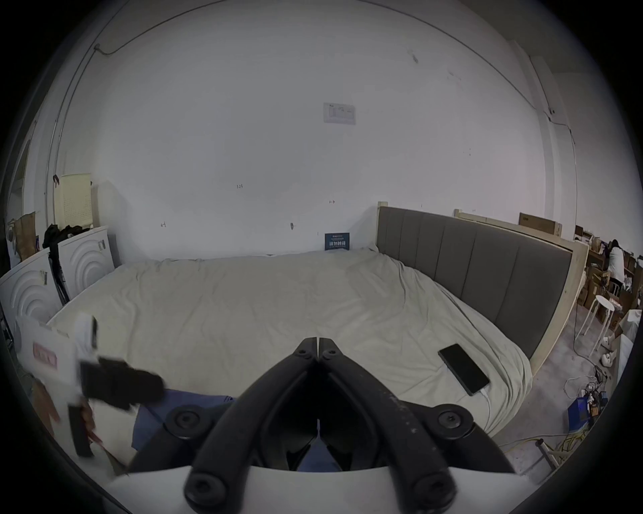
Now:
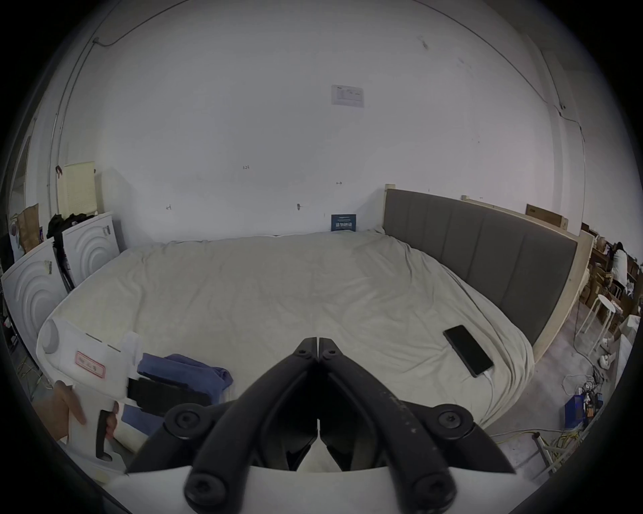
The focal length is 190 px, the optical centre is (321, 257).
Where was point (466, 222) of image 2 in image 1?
[459, 239]
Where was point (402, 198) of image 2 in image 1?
[395, 215]
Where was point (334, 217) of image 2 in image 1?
[327, 236]
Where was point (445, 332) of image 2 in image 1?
[440, 352]
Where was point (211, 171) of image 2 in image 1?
[205, 189]
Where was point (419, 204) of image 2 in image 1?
[412, 222]
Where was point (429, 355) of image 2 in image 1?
[423, 376]
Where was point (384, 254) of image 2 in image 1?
[378, 273]
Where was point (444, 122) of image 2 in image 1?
[435, 137]
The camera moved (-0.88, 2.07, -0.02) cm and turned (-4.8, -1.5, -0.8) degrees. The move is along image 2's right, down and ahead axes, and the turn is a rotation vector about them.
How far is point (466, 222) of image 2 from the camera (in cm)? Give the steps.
Match in image 1: (459, 239)
Lens distortion: too large to triangulate
Depth by eye ≈ 52.2 cm
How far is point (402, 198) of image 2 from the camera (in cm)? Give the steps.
Match in image 1: (395, 215)
Lens distortion: too large to triangulate
Depth by eye ≈ 96.0 cm
